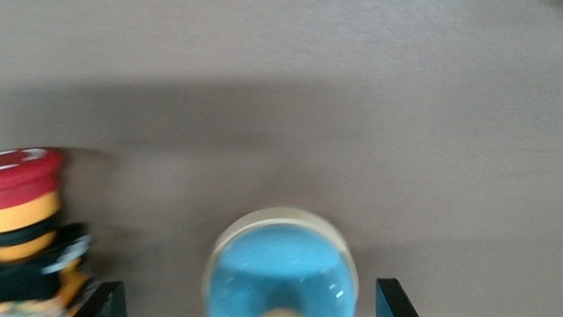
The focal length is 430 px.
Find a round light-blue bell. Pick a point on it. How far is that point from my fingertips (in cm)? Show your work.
Where the fingertips would meet: pixel (250, 287), depth ~ 16.4 cm
Round light-blue bell: pixel (278, 304), depth ~ 15.1 cm
Ahead = object depth - fingertip depth = 15.1 - 16.4 = -1.3 cm
Right of the fingertips ~ 1.1 cm
Down from the fingertips ~ 0.1 cm
Distance = sqrt(ahead**2 + right**2 + down**2) = sqrt((-1.3)**2 + 1.1**2 + 0.1**2) = 1.7 cm
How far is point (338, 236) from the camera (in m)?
0.179
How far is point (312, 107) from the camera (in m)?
0.174
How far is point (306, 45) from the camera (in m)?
0.169
